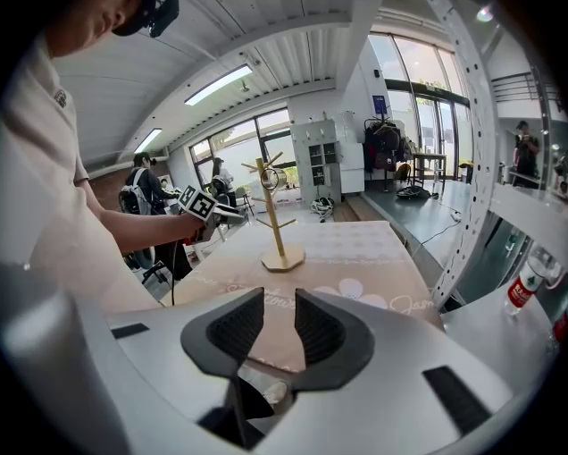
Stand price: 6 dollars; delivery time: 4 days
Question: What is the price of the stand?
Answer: 6 dollars

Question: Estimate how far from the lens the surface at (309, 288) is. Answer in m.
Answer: 0.342 m

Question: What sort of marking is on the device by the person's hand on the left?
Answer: It has a black and white square marker pattern on it.

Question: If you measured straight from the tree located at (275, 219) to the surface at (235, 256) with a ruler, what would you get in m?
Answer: 0.266 m

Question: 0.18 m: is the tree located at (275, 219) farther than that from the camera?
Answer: yes

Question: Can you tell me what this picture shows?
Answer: It shows a gripper's view of a cloth-covered table with a wooden stand on it, in a bright, high-ceilinged room with several people around.

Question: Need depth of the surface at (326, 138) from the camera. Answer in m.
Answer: 2.435 m

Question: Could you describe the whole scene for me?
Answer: A dark pair of gripper jaws points toward a table with a pale, printed tablecloth and a wooden stand with pegs. Someone in a light shirt and dark cap stands close by on the left, and other people are further back. The room is bright, with a white ceiling, strip lights and large windows, and a bottle with a red label sits on the right.

